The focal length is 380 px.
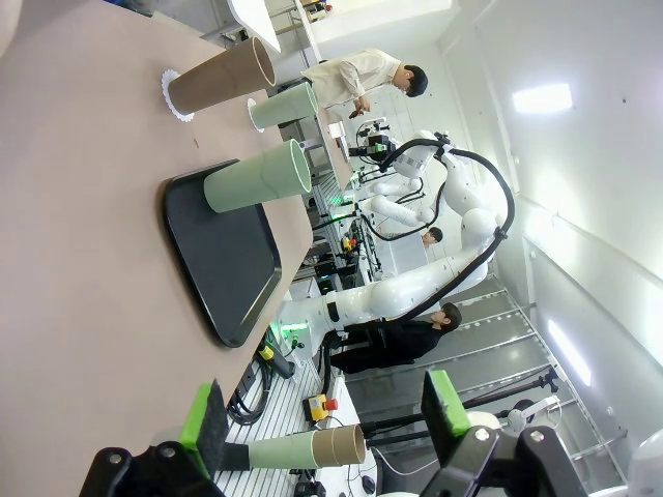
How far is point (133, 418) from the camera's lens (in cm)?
31.1

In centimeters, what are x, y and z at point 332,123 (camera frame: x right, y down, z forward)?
(1.8, -92.2, 260.6)

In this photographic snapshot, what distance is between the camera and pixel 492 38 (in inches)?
128.59

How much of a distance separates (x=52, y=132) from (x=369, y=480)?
1.55 metres

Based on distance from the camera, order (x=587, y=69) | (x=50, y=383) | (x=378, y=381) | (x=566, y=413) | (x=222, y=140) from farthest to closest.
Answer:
(x=378, y=381)
(x=566, y=413)
(x=587, y=69)
(x=222, y=140)
(x=50, y=383)

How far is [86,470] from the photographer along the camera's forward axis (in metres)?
0.23

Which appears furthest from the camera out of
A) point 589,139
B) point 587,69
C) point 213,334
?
point 589,139

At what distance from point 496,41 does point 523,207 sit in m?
1.89

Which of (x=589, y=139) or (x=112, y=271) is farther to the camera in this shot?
(x=589, y=139)

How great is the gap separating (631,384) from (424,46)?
15.868ft

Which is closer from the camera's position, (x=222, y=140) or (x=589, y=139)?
(x=222, y=140)

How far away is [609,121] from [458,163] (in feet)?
6.20

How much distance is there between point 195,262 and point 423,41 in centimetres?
508.1

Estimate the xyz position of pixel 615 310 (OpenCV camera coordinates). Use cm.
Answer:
(234.6, 47.9, 242.1)

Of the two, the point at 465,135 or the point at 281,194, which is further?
the point at 465,135

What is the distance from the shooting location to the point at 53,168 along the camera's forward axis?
0.28 m

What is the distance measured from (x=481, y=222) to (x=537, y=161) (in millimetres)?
2981

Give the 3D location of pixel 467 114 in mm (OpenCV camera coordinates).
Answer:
(1954, -1941, 4836)

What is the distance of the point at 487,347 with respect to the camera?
3981mm

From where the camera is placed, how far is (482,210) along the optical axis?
1.02 meters

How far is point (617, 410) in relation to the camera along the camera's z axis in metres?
2.45

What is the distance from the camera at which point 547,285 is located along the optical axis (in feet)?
12.33

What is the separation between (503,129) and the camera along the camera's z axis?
3778 millimetres
